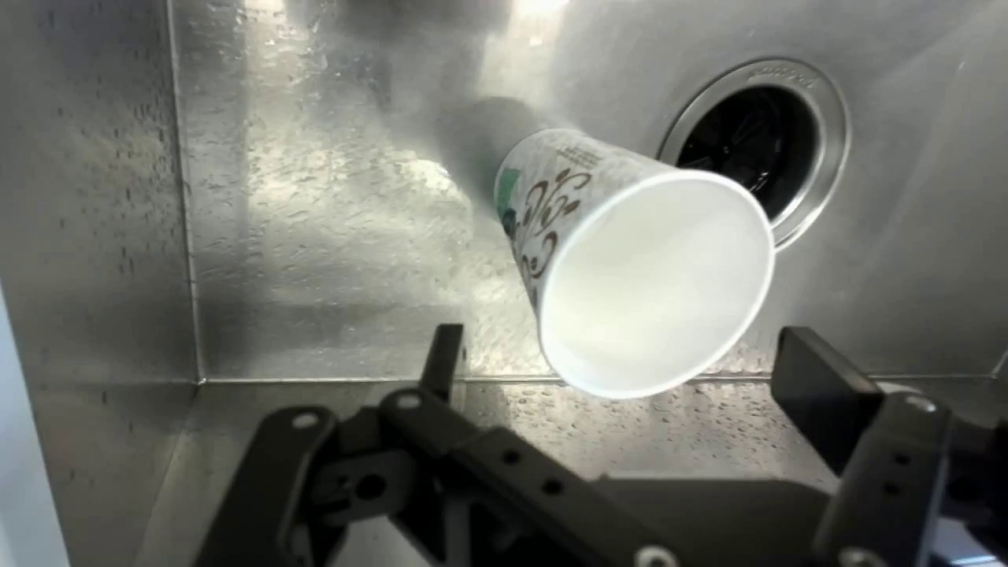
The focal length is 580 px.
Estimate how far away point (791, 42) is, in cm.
28.2
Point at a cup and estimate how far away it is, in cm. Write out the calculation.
Location: (629, 276)
Opposite edges: (584, 390), (654, 161)
Size in the image = sqrt((654 - 584)^2 + (390 - 161)^2) = 239 px
Physical size ≈ 8.3 cm
Depth = focal length * physical size / size in the image = 580 * 8.3 / 239 = 20.1 cm
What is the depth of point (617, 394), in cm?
21.3
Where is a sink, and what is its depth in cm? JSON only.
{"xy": [331, 267], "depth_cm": 28.0}
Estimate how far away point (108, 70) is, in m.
0.162
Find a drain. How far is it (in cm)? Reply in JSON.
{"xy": [751, 149], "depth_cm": 33.0}
